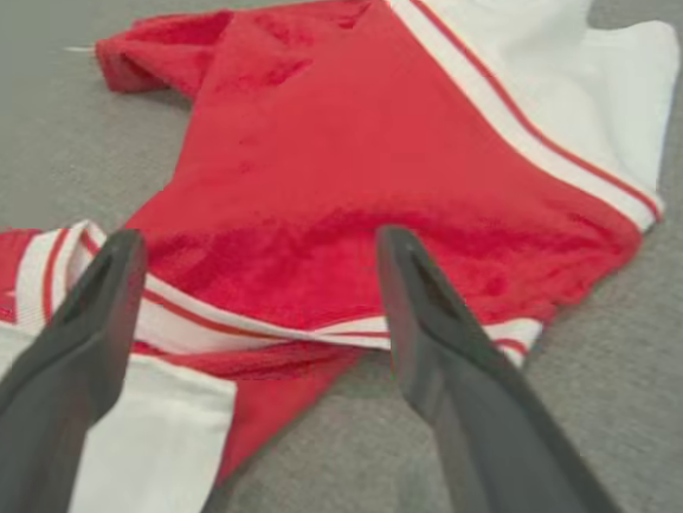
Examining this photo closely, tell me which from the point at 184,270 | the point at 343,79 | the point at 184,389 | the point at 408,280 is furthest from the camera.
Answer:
the point at 343,79

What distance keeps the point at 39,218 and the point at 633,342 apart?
0.24 meters

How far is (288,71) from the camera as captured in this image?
264mm

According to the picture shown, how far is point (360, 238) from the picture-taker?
21.4 cm

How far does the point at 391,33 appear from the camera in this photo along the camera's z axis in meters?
0.26

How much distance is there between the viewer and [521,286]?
0.663 feet

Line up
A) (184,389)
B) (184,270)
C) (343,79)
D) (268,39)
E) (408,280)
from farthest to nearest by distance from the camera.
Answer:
(268,39) > (343,79) > (184,270) > (184,389) > (408,280)

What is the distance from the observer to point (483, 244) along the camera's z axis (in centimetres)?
21.2

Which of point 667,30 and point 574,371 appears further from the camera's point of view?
point 667,30

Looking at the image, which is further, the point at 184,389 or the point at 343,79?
the point at 343,79

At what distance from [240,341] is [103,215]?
10.5 cm

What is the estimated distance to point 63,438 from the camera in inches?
2.74

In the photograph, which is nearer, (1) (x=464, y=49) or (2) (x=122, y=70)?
(1) (x=464, y=49)

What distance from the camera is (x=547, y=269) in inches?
8.07

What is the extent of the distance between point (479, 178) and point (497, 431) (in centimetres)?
15.4

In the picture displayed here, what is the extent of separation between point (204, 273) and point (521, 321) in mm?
105

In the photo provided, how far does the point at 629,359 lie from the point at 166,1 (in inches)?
13.06

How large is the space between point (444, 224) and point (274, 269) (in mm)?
61

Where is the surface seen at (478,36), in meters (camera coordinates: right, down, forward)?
(0.059, -0.095, 0.255)

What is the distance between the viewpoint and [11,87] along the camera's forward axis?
0.33 metres

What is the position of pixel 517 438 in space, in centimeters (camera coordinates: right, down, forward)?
(2.0, 2.1, 7.4)

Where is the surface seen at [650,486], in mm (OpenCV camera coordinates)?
(80, 59, 172)

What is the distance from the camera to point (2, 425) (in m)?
0.06
